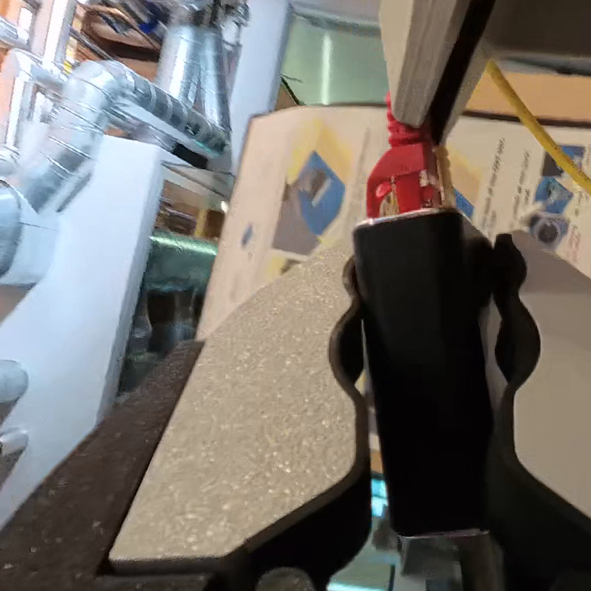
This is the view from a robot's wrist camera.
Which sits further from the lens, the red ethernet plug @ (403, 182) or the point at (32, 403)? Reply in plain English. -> Out of the point at (32, 403) and the red ethernet plug @ (403, 182), the one further from the camera is the point at (32, 403).
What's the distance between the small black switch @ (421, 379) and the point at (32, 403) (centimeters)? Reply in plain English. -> The Euclidean distance from the small black switch @ (421, 379) to the point at (32, 403) measures 332 cm.
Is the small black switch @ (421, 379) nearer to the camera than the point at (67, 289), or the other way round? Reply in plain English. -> Measured from the camera, the closer of the point at (67, 289) and the small black switch @ (421, 379) is the small black switch @ (421, 379).
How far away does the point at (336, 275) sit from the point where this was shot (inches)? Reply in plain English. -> In camera coordinates, the point at (336, 275) has a depth of 4 in.
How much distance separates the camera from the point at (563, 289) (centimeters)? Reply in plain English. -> From where the picture was taken, the point at (563, 289) is about 10 cm away.
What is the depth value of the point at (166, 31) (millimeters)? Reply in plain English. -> The distance between the lens and the point at (166, 31) is 3669 mm.
